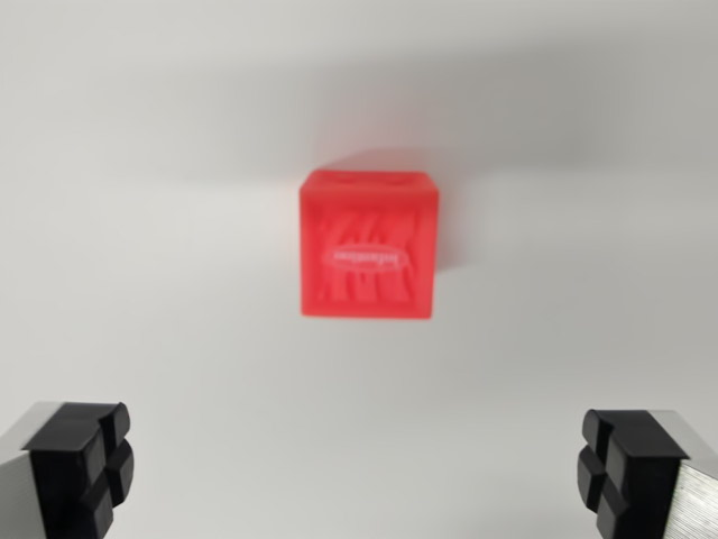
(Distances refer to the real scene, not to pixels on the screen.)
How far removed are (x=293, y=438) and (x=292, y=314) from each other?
7.2 cm

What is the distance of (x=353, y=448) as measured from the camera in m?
0.31

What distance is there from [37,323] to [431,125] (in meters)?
0.22

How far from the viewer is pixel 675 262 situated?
27.8cm

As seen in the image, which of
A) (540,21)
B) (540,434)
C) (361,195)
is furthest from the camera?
(540,434)

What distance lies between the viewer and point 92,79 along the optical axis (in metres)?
0.26

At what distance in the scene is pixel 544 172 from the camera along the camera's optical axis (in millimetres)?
266

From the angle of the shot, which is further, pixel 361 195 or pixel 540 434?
pixel 540 434

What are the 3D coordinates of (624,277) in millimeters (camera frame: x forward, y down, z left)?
(281, 3, -126)

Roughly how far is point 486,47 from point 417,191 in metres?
0.08

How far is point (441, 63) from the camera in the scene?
25.3 centimetres

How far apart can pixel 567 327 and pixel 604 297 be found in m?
0.02

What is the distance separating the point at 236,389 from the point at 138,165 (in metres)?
0.12

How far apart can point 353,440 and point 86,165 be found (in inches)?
7.57

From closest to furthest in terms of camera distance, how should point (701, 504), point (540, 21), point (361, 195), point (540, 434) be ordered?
point (701, 504)
point (361, 195)
point (540, 21)
point (540, 434)

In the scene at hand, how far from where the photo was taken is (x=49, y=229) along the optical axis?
10.87 inches

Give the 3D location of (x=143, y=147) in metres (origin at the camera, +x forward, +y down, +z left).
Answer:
(0.264, -0.057, 0.104)

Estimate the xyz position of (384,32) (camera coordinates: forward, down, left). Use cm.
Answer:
(24.9, -10.4, -0.7)

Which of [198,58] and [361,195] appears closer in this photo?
[361,195]

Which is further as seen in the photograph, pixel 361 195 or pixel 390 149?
pixel 390 149

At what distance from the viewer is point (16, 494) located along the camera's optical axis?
0.279ft

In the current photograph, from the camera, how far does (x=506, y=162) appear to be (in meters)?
0.27

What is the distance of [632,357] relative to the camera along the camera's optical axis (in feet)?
0.96
